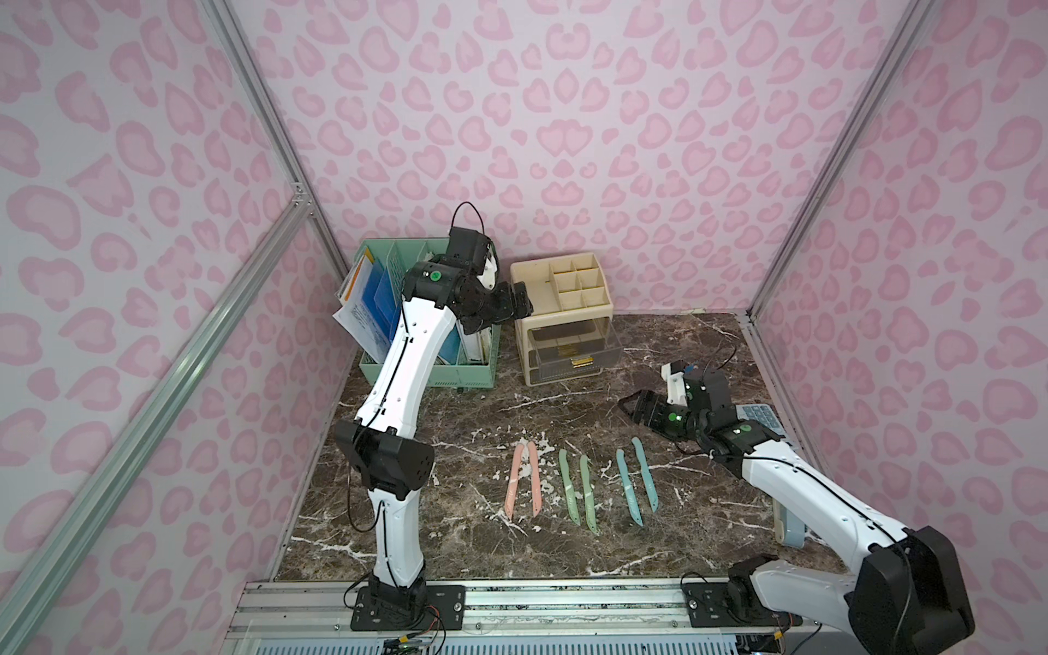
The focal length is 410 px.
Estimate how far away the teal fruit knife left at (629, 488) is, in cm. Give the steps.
Edge pixels: (619, 450), (639, 525)
Physical size ~ 16.3 cm
Apparent size = sqrt((639 - 619)**2 + (525 - 450)**2) = 78 px
Distance from the camera = focal length * physical size / apparent size = 410 * 16.3 / 78 = 85.7 cm
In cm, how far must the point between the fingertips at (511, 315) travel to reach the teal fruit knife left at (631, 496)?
46.7
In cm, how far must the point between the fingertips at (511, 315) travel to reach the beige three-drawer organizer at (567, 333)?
19.9
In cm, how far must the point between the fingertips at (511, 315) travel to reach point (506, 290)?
10.8
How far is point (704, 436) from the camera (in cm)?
63.3
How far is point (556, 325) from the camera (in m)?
0.891
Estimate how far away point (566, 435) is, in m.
0.980
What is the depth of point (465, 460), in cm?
94.0
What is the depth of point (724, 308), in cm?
126.7
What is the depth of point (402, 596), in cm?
63.6
